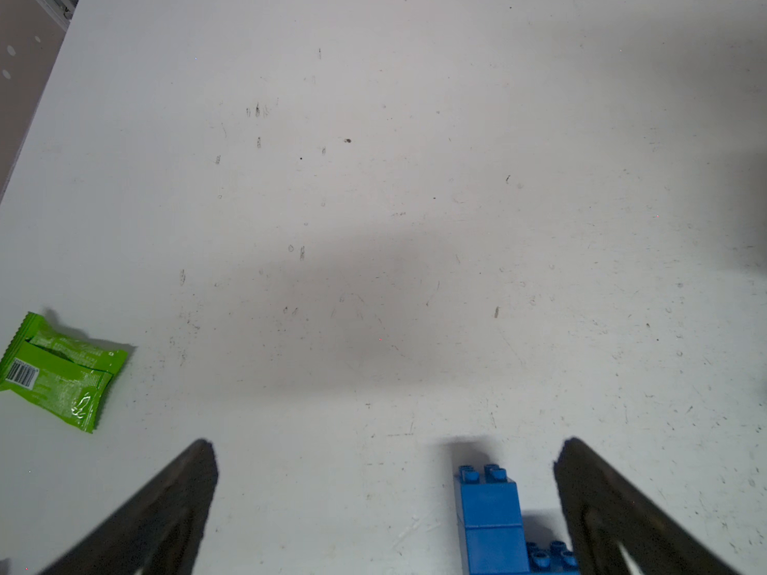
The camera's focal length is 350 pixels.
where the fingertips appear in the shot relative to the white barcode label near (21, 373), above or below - below
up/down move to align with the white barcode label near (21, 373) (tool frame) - down: 0.092 metres
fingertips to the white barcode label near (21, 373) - 0.298 metres
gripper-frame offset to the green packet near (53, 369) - left: 0.234 metres, down: 0.089 metres and forward: 0.125 metres
